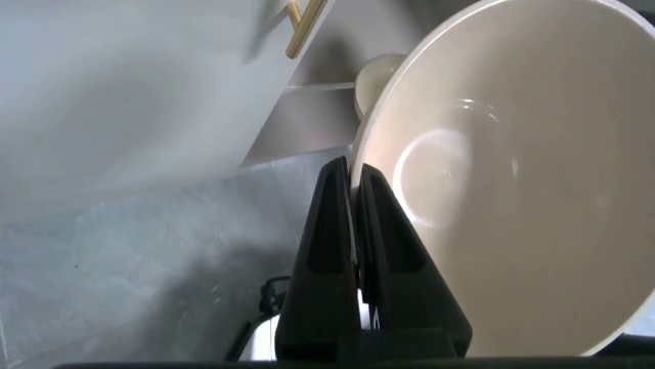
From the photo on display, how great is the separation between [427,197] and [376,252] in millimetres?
95

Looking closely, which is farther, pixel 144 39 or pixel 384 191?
pixel 144 39

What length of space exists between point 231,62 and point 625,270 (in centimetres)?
31.3

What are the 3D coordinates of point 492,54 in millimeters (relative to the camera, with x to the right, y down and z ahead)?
(68, -55, 136)

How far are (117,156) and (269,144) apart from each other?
0.317 meters

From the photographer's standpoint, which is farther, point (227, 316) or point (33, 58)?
point (227, 316)

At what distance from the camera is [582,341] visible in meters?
0.137

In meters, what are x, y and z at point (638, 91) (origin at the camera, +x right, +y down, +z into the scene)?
(0.120, -0.037, 0.126)

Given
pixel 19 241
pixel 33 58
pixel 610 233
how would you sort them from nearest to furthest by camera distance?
1. pixel 610 233
2. pixel 33 58
3. pixel 19 241

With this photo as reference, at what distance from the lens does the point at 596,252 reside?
0.496ft

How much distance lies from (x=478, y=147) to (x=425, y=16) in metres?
0.533

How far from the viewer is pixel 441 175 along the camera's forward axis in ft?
0.555

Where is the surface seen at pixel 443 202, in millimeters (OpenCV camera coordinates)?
(61, 7, 172)

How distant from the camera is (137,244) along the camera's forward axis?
670mm

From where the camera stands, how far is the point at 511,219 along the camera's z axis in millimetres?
170

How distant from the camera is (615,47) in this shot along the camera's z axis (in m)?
0.119

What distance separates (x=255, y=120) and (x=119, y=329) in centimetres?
50.5

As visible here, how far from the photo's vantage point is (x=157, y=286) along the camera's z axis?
2.214ft

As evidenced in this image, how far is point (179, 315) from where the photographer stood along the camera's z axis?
26.98 inches

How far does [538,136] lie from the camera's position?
0.522 ft

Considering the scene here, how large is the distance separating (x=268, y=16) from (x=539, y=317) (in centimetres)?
26.9

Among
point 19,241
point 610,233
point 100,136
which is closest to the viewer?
point 610,233

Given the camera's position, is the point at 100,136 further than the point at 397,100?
Yes
